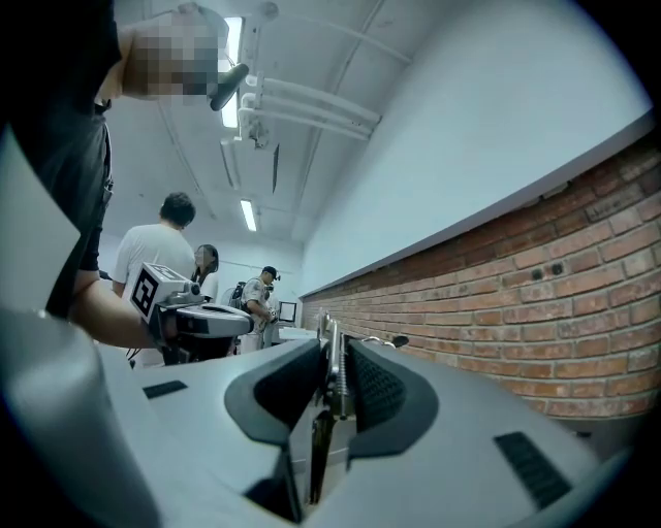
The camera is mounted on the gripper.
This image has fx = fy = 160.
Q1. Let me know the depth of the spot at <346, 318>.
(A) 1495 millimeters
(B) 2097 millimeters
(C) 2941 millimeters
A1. A

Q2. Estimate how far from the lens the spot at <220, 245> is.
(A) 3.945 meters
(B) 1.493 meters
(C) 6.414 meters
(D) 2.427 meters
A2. A

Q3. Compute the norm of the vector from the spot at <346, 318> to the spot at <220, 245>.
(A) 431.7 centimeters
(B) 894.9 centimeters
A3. A

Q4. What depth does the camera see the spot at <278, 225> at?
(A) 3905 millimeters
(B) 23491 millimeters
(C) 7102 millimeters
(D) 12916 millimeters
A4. A

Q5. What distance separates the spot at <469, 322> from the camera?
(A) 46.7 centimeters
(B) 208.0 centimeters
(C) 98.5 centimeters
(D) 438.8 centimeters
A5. A

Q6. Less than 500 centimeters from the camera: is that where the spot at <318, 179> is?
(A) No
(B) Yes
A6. B

